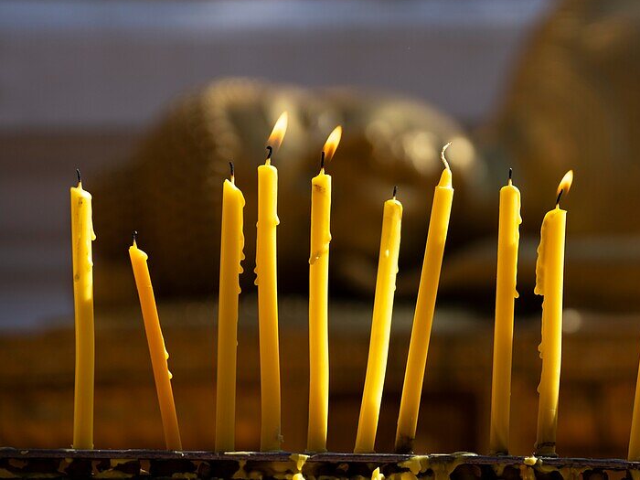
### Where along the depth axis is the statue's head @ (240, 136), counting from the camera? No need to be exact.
about 2.13 m

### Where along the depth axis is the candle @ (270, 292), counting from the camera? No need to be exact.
about 0.97 m

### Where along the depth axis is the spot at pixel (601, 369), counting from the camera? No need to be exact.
about 1.74 m

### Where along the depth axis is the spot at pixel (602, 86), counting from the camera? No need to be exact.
about 2.37 m

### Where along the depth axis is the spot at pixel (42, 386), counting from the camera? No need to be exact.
about 1.79 m

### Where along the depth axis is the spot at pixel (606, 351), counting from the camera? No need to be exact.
about 1.74 m

